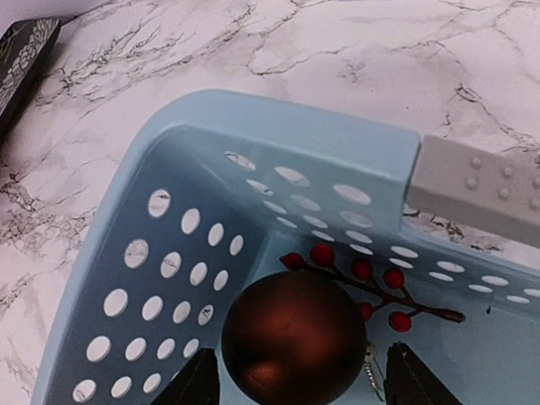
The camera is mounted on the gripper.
Q: Sideways distance, fingertips to the dark red ball at pixel 293,334 (cm)? Answer in a sentence.
A: It comes to 0.3 cm left.
Q: Quick one: depth of the dark red ball at pixel 293,334 (cm)? Answer in a sentence.
A: The depth is 9.3 cm.
Q: vertical gripper-frame offset to the dark red ball at pixel 293,334 (cm)? Tell me briefly.
A: Target offset 1.0 cm up.
